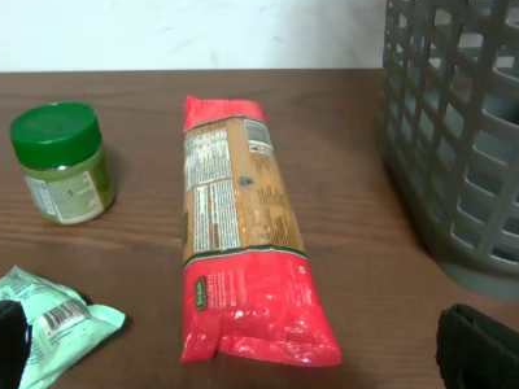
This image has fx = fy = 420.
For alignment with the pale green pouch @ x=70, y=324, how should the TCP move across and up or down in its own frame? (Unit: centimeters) Left 9 cm; down 11 cm.
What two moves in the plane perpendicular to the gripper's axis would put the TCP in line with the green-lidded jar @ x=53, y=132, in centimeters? Left 13 cm; down 4 cm.
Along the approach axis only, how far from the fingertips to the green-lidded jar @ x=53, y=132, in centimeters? 23 cm.
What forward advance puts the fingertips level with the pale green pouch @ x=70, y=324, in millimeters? 107 mm.
